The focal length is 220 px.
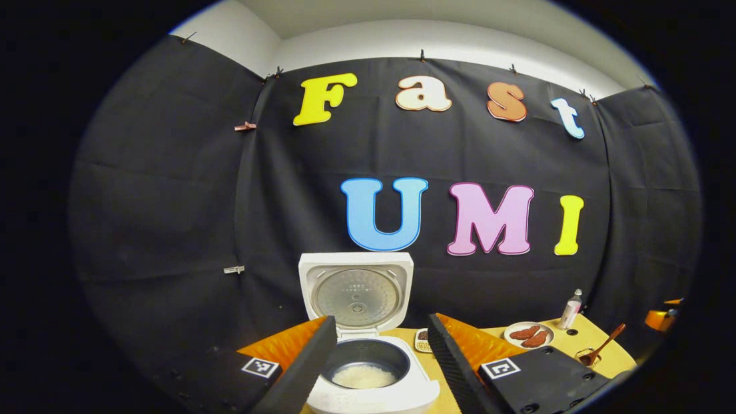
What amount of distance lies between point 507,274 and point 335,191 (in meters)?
0.772

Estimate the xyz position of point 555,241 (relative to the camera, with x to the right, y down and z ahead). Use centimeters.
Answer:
(77.2, 14.6, 61.5)

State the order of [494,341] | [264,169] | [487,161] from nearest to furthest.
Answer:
[494,341]
[487,161]
[264,169]

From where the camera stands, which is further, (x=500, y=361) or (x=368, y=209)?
(x=368, y=209)

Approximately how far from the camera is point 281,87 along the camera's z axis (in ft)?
2.930

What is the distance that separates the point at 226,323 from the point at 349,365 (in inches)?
26.10

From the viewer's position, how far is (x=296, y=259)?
831mm

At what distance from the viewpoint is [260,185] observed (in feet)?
2.871

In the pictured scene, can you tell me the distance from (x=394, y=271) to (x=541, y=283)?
72.3 cm

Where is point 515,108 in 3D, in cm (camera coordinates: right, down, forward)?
(62.7, -50.3, 66.6)

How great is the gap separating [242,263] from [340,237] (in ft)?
1.650

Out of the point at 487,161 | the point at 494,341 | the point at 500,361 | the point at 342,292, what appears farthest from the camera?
the point at 487,161

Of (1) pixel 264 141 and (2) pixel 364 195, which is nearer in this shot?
(2) pixel 364 195

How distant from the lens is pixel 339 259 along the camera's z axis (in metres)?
0.401

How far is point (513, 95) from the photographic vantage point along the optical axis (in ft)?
2.185

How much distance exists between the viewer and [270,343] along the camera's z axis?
89 millimetres

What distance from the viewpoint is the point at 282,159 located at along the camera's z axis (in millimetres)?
861

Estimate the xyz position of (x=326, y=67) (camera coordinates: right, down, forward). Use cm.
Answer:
(-21.9, -80.7, 85.3)

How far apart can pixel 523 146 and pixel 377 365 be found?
3.280ft

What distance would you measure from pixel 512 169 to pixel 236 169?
1194 mm

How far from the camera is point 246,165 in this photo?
0.874 metres

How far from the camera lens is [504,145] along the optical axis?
690 millimetres

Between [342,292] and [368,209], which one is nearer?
[342,292]
